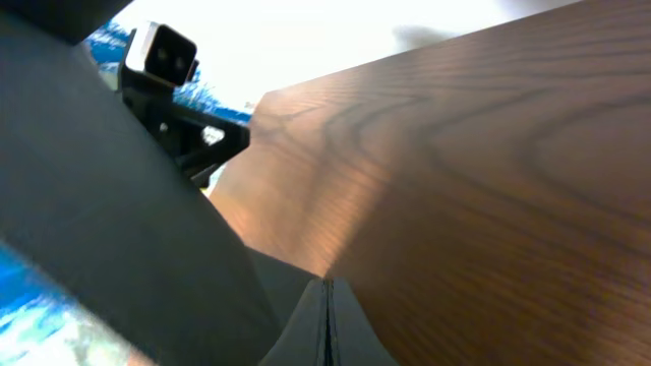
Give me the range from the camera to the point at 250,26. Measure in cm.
approximately 61.1cm
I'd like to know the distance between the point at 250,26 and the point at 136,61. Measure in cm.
approximately 40.7cm
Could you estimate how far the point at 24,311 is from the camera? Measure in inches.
approximately 31.5in
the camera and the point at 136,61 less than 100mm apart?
no
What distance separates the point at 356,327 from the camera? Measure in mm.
approximately 69mm
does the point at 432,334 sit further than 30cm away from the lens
no
